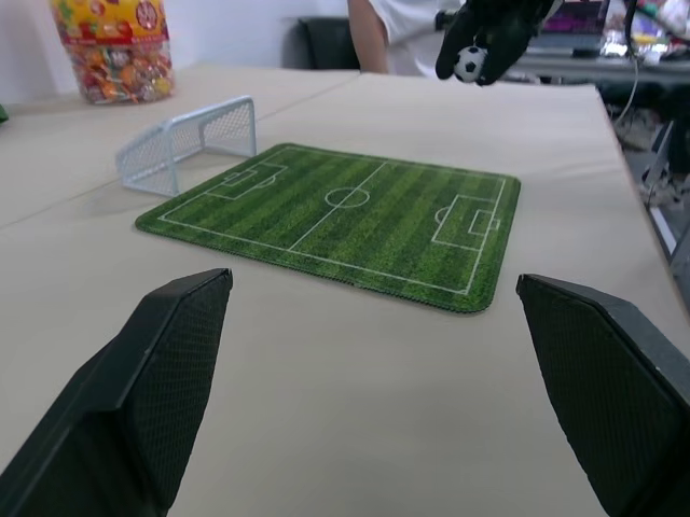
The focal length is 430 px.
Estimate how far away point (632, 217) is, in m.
0.286
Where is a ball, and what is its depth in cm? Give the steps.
Location: (470, 58)
Opposite edges: (464, 80), (474, 47)
Apparent size = √((474 − 464)² + (80 − 47)²) = 34 px
Physical size ≈ 2.6 cm
Depth = focal length × physical size / apparent size = 430 × 2.6 / 34 = 32.9 cm
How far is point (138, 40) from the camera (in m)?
0.558
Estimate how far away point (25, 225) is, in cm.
28.5
